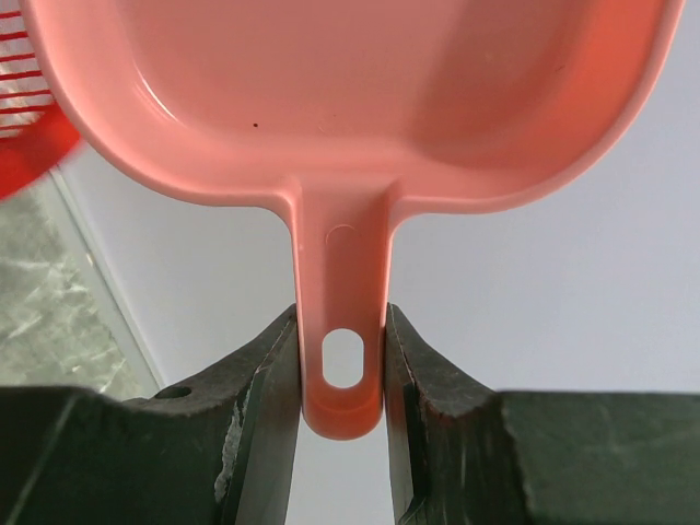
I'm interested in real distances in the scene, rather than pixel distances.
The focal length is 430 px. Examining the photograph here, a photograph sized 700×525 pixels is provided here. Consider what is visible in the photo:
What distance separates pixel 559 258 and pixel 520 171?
1.035 ft

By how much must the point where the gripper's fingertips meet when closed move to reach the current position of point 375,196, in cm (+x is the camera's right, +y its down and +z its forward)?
(1.0, -3.5, -3.8)

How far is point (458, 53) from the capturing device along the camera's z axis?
0.112m

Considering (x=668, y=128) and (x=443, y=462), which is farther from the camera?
(x=668, y=128)

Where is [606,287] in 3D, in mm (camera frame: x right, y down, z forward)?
(231, 25, 398)

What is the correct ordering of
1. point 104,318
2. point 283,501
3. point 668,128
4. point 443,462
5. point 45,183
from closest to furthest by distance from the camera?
point 443,462, point 283,501, point 668,128, point 45,183, point 104,318

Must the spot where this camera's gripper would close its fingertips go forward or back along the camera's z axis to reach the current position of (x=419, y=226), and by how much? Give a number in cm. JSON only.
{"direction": "forward", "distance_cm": 24.4}

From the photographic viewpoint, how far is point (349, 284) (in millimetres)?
118

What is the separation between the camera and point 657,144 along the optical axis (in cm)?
34.6

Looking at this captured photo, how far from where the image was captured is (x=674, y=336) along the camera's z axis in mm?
412

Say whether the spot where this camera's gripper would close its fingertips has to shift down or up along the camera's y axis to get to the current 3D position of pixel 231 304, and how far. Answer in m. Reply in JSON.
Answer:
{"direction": "down", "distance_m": 0.028}

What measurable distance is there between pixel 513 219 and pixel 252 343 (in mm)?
327

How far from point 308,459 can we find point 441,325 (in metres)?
0.255

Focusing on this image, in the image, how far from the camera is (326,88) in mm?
117

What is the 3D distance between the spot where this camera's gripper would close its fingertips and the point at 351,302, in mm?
30

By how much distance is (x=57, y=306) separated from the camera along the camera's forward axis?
0.378m

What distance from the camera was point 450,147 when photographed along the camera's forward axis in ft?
0.397

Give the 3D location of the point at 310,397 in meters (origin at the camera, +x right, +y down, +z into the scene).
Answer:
(-0.015, 0.042, 0.131)

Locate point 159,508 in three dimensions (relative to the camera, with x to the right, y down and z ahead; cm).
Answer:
(-2.3, 2.8, 4.9)

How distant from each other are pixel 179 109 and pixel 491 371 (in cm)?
41.1

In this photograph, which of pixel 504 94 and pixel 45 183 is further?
pixel 45 183

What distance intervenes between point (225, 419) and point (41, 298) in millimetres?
393

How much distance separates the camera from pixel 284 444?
10.6cm

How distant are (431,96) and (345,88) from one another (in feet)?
0.078

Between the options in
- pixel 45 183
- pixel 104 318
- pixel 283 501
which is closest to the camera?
pixel 283 501

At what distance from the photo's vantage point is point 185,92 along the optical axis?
0.388 feet

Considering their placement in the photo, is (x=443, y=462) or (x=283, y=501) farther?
(x=283, y=501)
